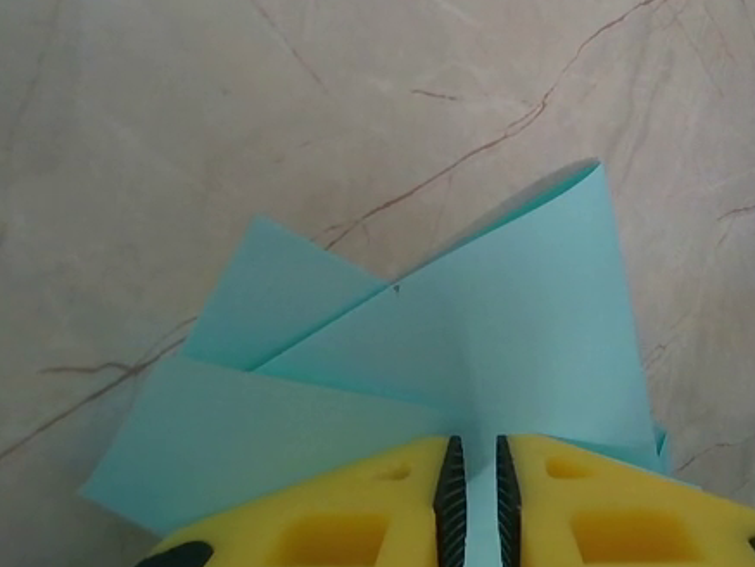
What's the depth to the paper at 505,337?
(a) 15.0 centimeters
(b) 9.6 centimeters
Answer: (b)
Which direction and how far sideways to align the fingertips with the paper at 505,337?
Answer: 0.4 centimeters to the right
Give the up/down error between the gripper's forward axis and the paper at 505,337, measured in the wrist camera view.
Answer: 1.4 centimeters up
